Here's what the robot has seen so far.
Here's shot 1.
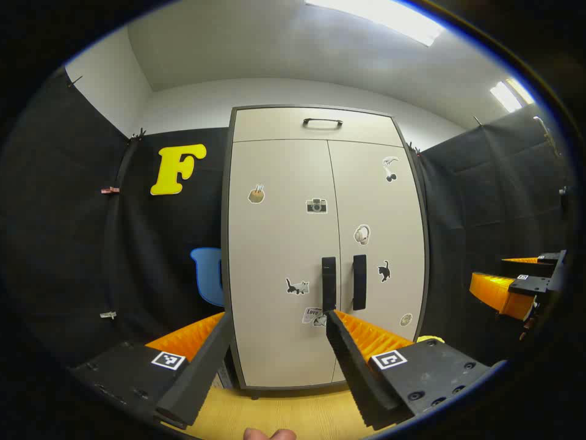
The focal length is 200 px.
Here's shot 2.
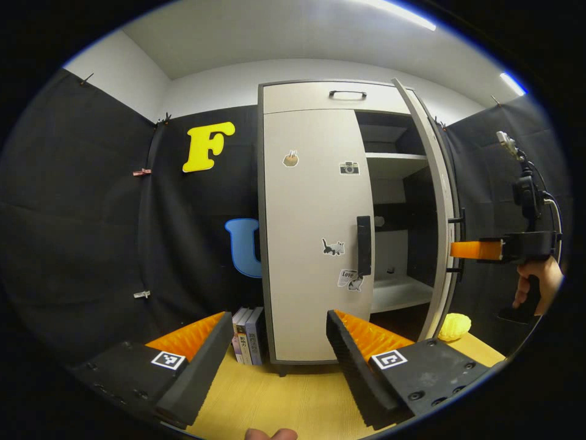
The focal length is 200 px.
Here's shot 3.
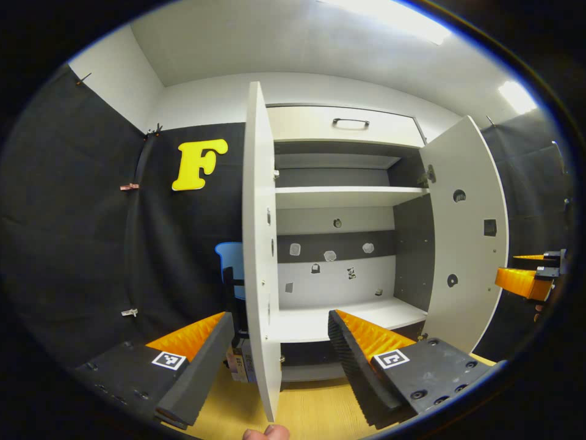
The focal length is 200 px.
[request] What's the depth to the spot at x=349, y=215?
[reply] The distance from the camera to the spot at x=349, y=215 is 77.7 cm.
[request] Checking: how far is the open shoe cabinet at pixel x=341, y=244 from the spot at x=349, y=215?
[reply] Between the open shoe cabinet at pixel x=341, y=244 and the spot at x=349, y=215, the distance is 13.9 cm.
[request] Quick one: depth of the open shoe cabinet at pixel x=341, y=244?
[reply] The distance from the camera to the open shoe cabinet at pixel x=341, y=244 comes out to 76.8 cm.
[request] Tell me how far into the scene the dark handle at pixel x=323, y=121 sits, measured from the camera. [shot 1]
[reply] The camera sees the dark handle at pixel x=323, y=121 at a depth of 51.9 cm.
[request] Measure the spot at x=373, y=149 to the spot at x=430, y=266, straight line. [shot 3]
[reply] Straight-line distance, the spot at x=373, y=149 to the spot at x=430, y=266: 46.4 cm.
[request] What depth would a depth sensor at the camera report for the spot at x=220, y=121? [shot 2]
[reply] The distance from the camera to the spot at x=220, y=121 is 91.9 cm.
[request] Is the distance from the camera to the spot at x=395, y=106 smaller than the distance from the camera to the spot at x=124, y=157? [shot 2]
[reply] Yes.
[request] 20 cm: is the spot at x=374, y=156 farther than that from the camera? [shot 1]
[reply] Yes.
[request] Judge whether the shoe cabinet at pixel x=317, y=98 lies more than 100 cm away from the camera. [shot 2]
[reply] No.
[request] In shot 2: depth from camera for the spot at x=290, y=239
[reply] Looking through the camera, the spot at x=290, y=239 is about 44.8 cm away.
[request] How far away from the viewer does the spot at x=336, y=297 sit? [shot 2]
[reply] The spot at x=336, y=297 sits 43.6 cm from the camera.
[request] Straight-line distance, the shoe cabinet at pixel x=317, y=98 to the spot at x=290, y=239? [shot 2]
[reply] The spot at x=290, y=239 lies at a distance from the shoe cabinet at pixel x=317, y=98 of about 46.7 cm.
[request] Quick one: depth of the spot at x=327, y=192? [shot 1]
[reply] The estimated depth of the spot at x=327, y=192 from the camera is 46.4 cm.
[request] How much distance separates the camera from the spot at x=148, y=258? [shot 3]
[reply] The depth of the spot at x=148, y=258 is 75.6 cm.
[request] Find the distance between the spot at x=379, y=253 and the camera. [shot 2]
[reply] Along the camera's viewing axis, the spot at x=379, y=253 is 72.5 cm out.
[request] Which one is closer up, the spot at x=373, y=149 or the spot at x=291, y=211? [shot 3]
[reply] Of the spot at x=373, y=149 and the spot at x=291, y=211, the shallower in depth is the spot at x=373, y=149.
